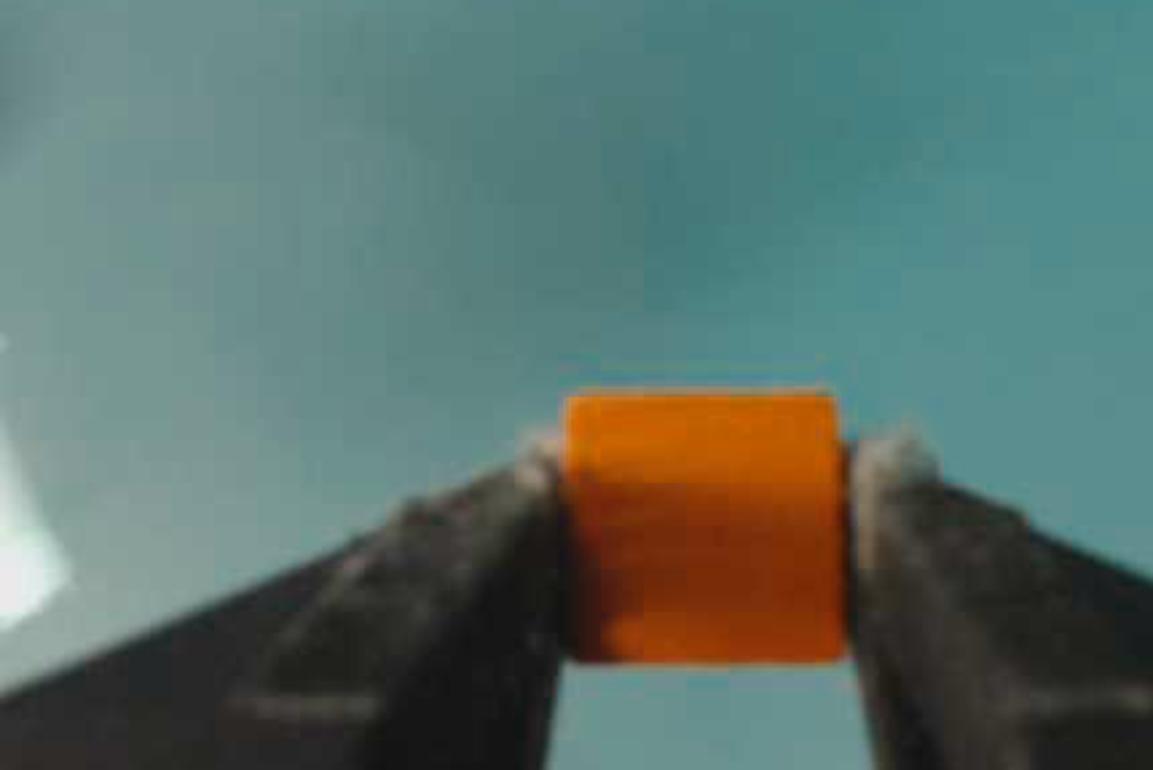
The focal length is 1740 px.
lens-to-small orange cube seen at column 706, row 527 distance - 14 cm
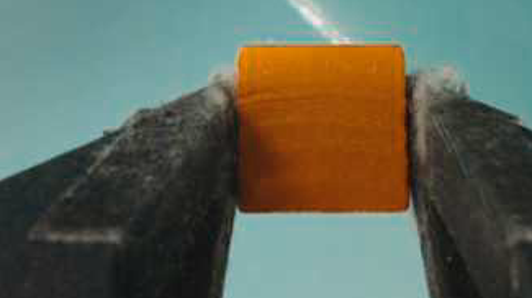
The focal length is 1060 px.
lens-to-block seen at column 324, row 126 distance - 14 cm
